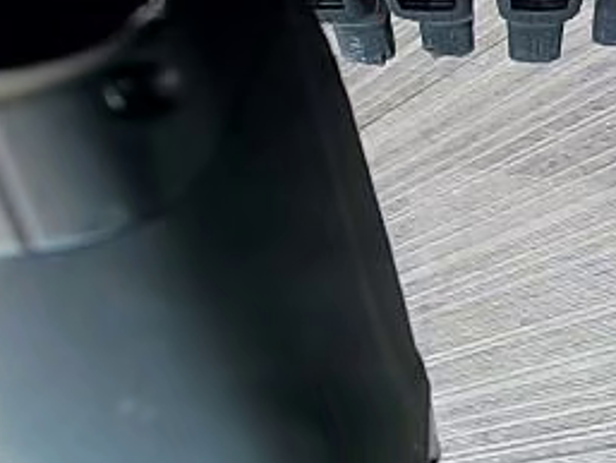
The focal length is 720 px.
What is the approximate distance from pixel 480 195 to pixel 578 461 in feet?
1.017

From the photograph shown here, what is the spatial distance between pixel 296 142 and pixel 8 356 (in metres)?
0.023

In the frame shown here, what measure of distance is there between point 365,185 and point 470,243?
796 millimetres

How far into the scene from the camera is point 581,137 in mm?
716

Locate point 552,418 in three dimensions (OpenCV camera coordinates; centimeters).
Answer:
(25.4, 20.0, 73.9)

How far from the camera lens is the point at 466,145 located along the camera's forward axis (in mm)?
847

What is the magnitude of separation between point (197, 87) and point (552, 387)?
2.489ft

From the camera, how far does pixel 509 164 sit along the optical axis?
79.2 cm

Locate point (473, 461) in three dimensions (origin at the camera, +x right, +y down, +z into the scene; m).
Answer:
(0.188, 0.265, 0.825)

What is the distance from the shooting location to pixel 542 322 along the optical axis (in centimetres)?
75.0

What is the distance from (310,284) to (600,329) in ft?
2.327

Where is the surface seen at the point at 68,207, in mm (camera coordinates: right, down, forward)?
(-15, -2, 51)

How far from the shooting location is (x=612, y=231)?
0.684 m

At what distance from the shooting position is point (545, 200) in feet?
2.460

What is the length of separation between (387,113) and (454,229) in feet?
0.663

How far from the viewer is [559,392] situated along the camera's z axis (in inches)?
28.79

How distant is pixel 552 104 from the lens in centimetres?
74.7

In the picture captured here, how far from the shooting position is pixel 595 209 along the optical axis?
27.56 inches
